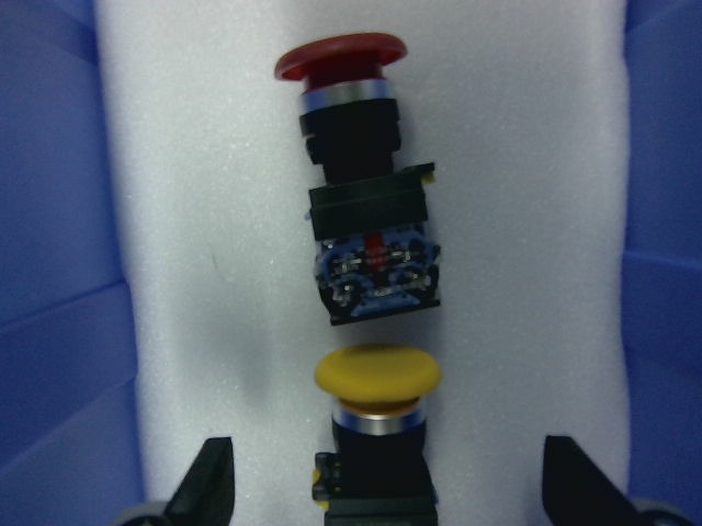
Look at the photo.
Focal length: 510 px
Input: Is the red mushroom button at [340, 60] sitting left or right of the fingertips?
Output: Left.
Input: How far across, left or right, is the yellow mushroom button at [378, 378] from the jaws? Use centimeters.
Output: Left by 0.5 cm.
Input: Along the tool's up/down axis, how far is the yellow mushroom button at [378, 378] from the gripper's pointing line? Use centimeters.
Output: Up by 2.4 cm.
